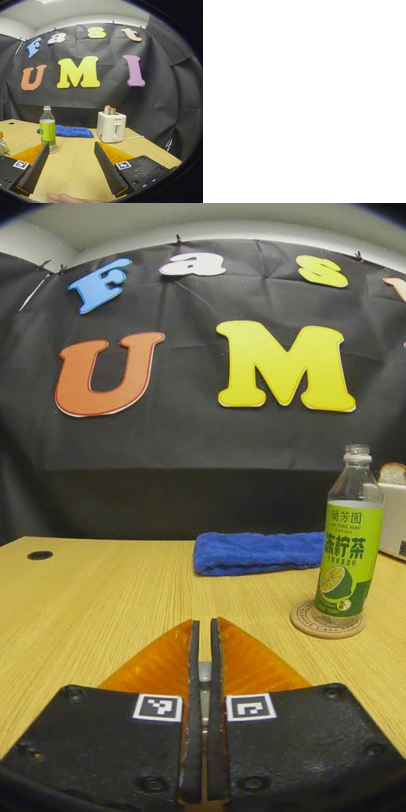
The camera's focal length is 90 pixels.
[request] Is the bottle @ column 47, row 128 further away from the camera than the spot at pixel column 85, row 63?
Options: No | Yes
[reply] No
[request] Need to know if the spot at pixel column 141, row 132 is further from the camera than the spot at pixel column 15, row 160.
Options: Yes | No
[reply] Yes
[request] How much distance separates the camera from the spot at pixel column 81, row 130?
Options: 26 centimeters | 123 centimeters | 12 centimeters | 56 centimeters
[reply] 56 centimeters
[request] Tell me the distance from the camera to the spot at pixel column 144, row 80.
Options: 119 centimeters | 64 centimeters
[reply] 64 centimeters
